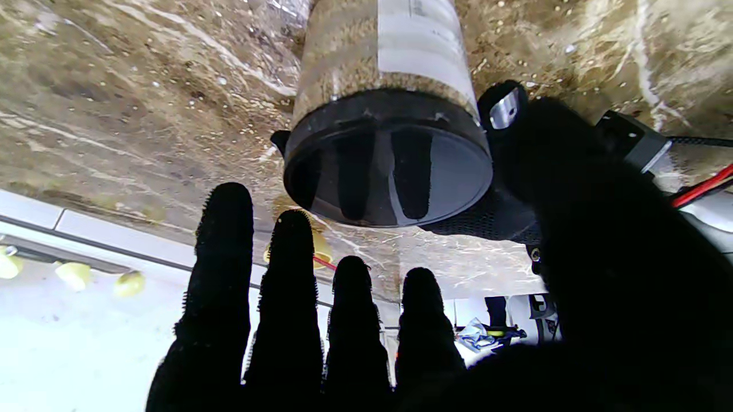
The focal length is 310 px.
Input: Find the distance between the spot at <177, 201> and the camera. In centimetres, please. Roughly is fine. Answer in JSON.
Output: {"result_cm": 38}
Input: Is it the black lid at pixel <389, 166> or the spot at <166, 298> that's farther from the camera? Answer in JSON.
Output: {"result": "spot at <166, 298>"}
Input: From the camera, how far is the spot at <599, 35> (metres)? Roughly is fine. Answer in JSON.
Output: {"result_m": 0.16}
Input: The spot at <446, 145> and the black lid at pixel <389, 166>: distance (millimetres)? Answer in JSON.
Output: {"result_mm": 17}
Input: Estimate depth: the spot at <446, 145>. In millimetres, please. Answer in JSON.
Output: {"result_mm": 87}
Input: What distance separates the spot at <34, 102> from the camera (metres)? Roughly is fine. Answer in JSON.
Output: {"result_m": 0.23}
